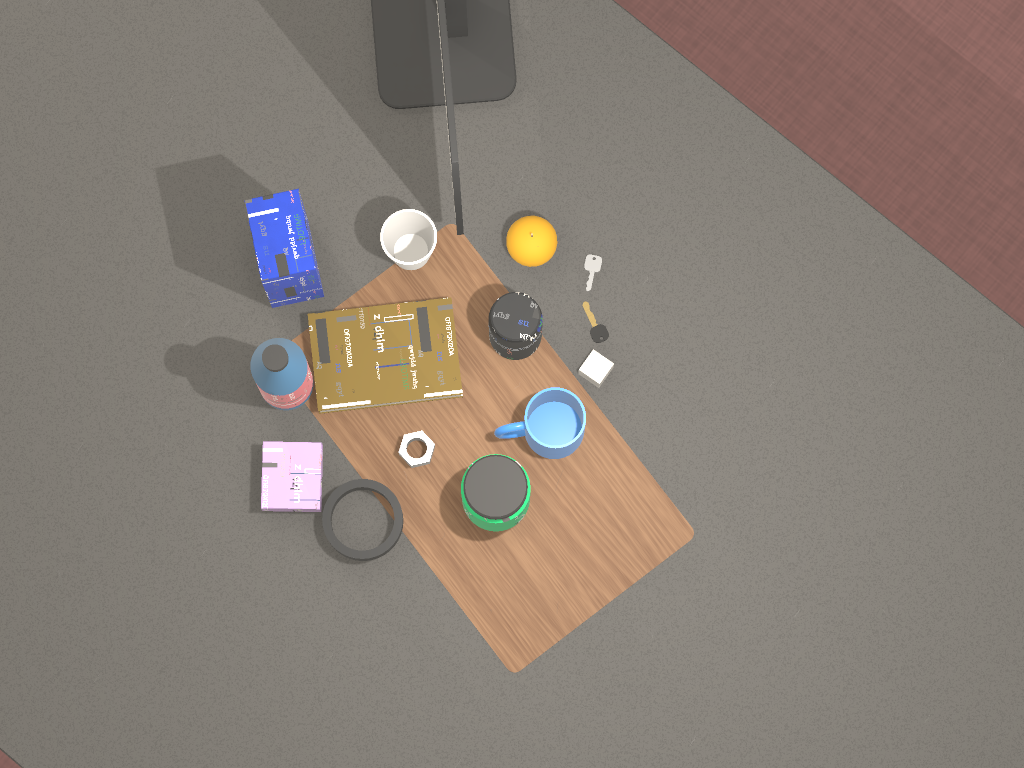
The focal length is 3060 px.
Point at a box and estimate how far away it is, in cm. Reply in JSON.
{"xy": [292, 476], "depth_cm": 364.7}
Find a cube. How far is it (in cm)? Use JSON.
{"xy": [596, 368], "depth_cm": 366.7}
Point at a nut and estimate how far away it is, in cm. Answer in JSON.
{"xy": [414, 437], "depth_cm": 366.2}
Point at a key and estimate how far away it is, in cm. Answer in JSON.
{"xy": [596, 328], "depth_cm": 370.2}
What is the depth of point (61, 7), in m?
3.772
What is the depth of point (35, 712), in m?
3.629
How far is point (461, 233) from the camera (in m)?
3.619
